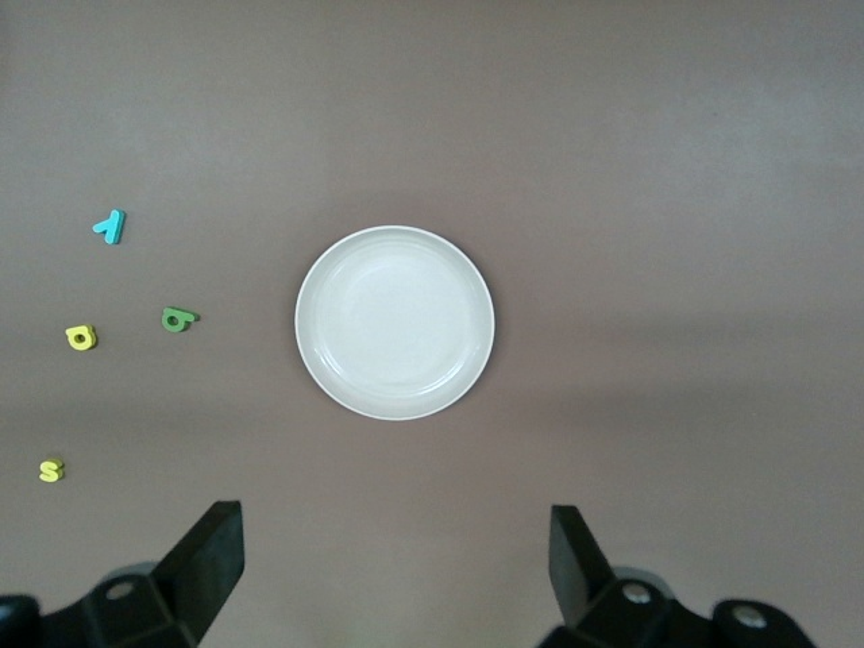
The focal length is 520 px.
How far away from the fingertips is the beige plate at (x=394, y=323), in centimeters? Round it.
38
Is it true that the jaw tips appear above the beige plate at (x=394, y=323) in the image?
no
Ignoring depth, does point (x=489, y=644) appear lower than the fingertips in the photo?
yes
